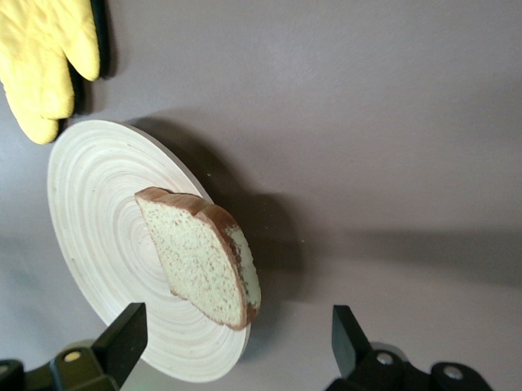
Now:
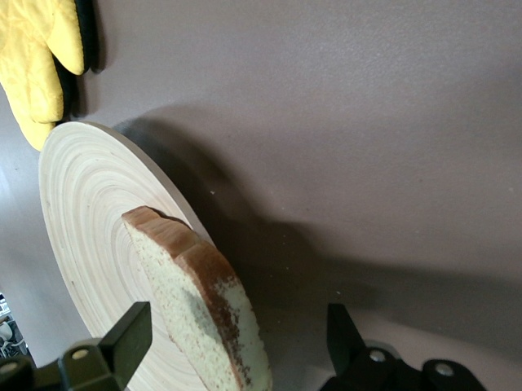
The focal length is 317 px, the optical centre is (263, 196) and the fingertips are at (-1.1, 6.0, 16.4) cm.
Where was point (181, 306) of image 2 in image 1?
[194, 253]
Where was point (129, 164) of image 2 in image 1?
[143, 153]
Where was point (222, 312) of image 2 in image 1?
[230, 246]
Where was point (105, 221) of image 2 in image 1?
[109, 202]
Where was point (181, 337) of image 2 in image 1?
[187, 284]
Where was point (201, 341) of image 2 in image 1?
[209, 275]
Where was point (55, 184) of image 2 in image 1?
[63, 172]
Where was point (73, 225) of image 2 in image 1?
[77, 207]
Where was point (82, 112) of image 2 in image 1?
[87, 111]
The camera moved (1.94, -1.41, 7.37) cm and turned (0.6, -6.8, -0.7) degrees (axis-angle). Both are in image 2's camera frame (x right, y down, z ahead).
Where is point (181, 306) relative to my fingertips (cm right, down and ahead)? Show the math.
In image 1: (194, 253)
Lens distortion: small
Corrected for the turn = (194, 253) rotated by (-0.6, 6.8, 0.7) degrees = (232, 255)
Disparity in x = 232 - 181 = 51 px
Pixels from centre = 232 - 263 = -31 px
Depth = (focal length * move right - pixels from centre * move ahead) / disparity = (317 * 1.94 - (-31) * 7.37) / 51 = (614.98 - (-228.47)) / 51 = 843.45 / 51 = 16.5 cm
Right of the camera = (x - centre x) * depth / focal length = (181 - 263) * 16.5 / 317 = -4.3 cm
Down from the camera = (y - centre y) * depth / focal length = (306 - 196) * 16.5 / 317 = 5.7 cm
From the fingertips = (right, down, depth) - fingertips = (-4.3, 5.7, 16.5) - (-1.1, 6.0, 16.4) = (-3.2, -0.3, 0.1) cm
Is that point where the fingertips would close? maybe
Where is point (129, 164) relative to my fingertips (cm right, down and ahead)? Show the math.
In image 1: (143, 153)
Lens distortion: small
Corrected for the turn = (143, 153) rotated by (-0.6, 6.8, 0.7) degrees = (185, 157)
Disparity in x = 185 - 129 = 56 px
Pixels from centre = 185 - 263 = -78 px
Depth = (focal length * move right - pixels from centre * move ahead) / disparity = (317 * 1.94 - (-78) * 7.37) / 56 = (614.98 - (-574.86)) / 56 = 1189.84 / 56 = 21.2 cm
Right of the camera = (x - centre x) * depth / focal length = (129 - 263) * 21.2 / 317 = -9.0 cm
Down from the camera = (y - centre y) * depth / focal length = (164 - 196) * 21.2 / 317 = -2.1 cm
From the fingertips = (right, down, depth) - fingertips = (-9.0, -2.1, 21.2) - (-1.1, 6.0, 16.4) = (-7.9, -8.1, 4.8) cm
Is that point where the fingertips would close? no
